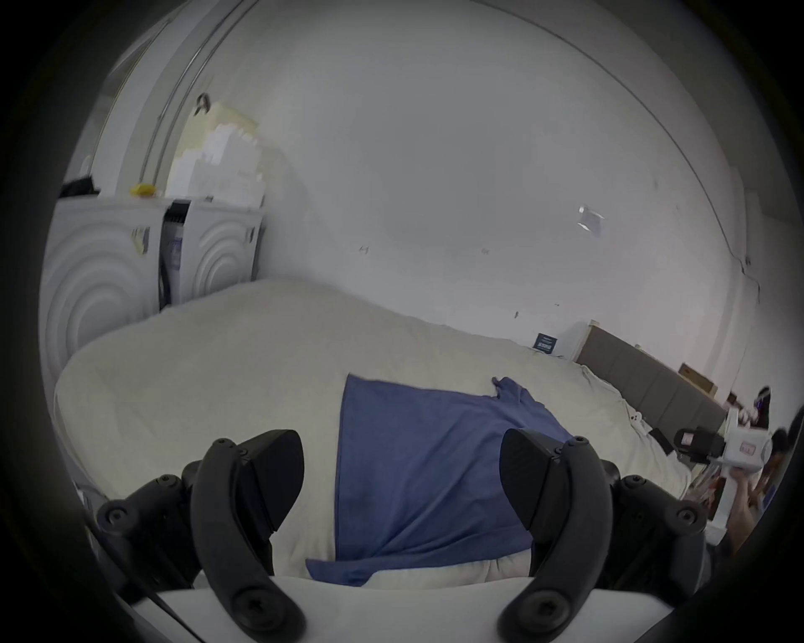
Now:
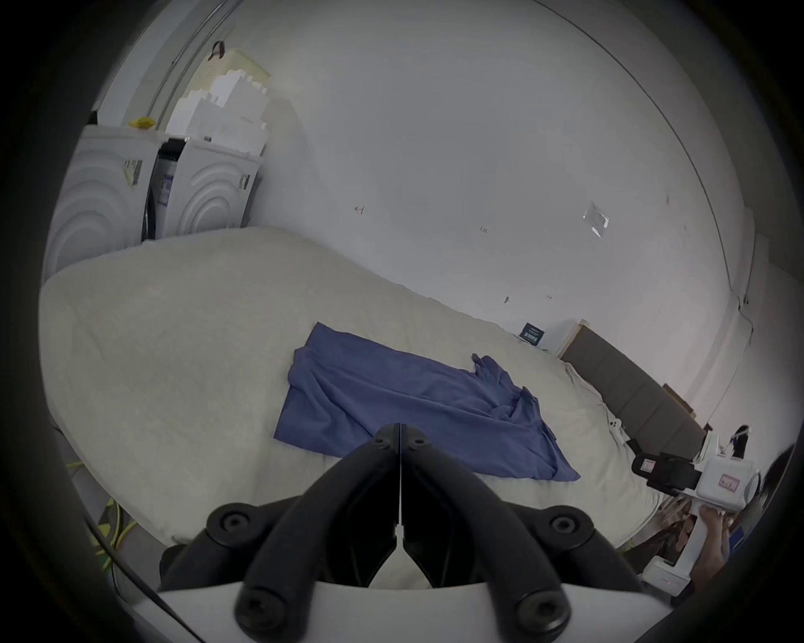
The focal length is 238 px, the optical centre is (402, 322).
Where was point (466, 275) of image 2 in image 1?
[474, 298]
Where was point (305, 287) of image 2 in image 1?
[329, 339]
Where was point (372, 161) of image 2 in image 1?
[370, 201]
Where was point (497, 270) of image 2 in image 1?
[503, 288]
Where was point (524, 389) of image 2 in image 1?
[544, 403]
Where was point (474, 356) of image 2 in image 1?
[493, 379]
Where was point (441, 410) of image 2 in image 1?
[472, 439]
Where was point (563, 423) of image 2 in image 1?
[585, 428]
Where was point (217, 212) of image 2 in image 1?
[228, 268]
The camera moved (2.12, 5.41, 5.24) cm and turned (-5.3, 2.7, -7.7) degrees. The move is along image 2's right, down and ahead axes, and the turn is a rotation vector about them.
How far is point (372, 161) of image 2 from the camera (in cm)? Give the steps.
Match in image 1: (370, 201)
Lens distortion: too large to triangulate
Depth ≈ 104.8 cm
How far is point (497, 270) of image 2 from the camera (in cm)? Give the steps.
Match in image 1: (503, 288)
Lens distortion: small
With the camera's turn undone = (503, 288) rotated by (5.3, -2.7, 7.7) degrees = (496, 279)
Shift in y = 279 - 270 = 9 px, too small to triangulate
Depth ≈ 128.3 cm
